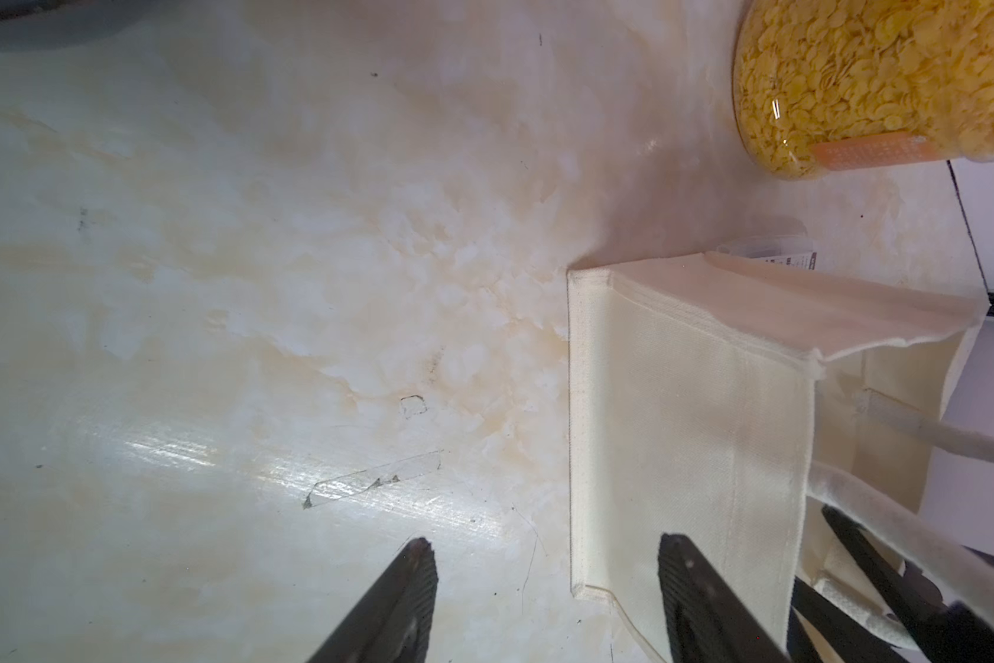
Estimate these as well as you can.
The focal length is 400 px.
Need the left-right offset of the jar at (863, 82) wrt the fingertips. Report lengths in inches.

About 7.1 inches to the right.

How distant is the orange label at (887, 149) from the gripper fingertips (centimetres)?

Looks like 30.1 centimetres.

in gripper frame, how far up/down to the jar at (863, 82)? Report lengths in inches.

The up/down move of the end effector in its own frame that lines it up with the jar at (863, 82) is 4.3 inches up.

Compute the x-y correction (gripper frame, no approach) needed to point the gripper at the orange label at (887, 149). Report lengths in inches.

Go 8.3 inches to the right and 3.0 inches up.

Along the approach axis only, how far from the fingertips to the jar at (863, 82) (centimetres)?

Close to 19.5 centimetres.

